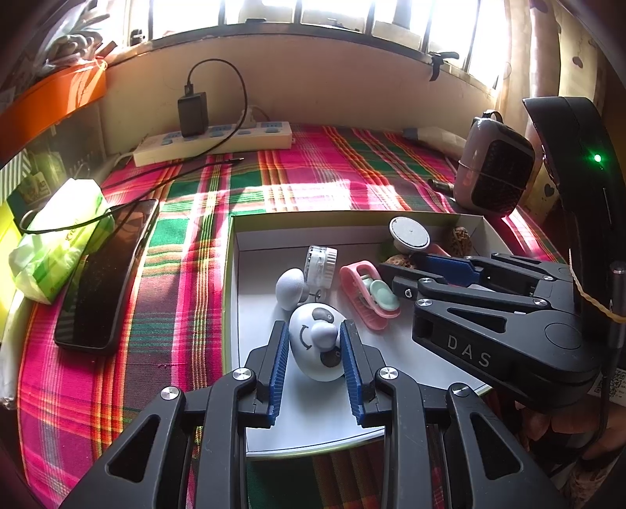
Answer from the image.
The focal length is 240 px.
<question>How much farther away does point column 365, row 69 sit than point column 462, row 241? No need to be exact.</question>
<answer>Around 163 mm</answer>
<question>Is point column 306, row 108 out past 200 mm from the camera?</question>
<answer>Yep</answer>
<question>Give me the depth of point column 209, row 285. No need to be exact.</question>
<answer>Around 161 mm</answer>
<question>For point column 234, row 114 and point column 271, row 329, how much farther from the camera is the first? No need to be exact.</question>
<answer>Around 230 mm</answer>
